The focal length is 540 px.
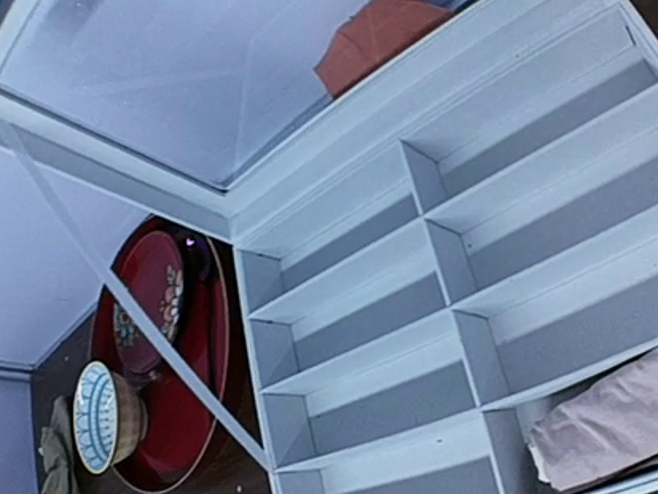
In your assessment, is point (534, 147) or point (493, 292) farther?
point (534, 147)

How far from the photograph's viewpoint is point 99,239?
63.1cm

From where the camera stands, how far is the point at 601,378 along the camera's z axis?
251mm

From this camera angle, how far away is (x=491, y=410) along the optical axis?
0.263 metres

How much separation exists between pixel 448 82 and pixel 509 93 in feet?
0.125

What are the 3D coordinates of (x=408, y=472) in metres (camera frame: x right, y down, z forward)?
(0.050, 0.147, 0.329)

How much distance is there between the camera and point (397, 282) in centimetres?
36.8

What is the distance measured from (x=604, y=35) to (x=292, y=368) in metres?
0.321

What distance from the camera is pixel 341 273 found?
0.361 meters

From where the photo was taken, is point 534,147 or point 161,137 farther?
point 161,137

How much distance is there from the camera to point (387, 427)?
0.350 metres

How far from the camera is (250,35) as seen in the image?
0.366 m

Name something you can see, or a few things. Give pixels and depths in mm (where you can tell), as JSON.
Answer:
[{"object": "white divided box", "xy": [378, 432]}, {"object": "underwear", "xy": [646, 410], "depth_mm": 209}]

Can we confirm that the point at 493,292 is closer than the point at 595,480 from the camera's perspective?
No

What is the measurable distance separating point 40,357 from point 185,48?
0.741m

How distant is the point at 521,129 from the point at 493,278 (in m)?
0.098

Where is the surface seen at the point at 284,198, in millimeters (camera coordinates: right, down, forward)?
(-33, -36, 399)

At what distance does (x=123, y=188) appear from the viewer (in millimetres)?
372
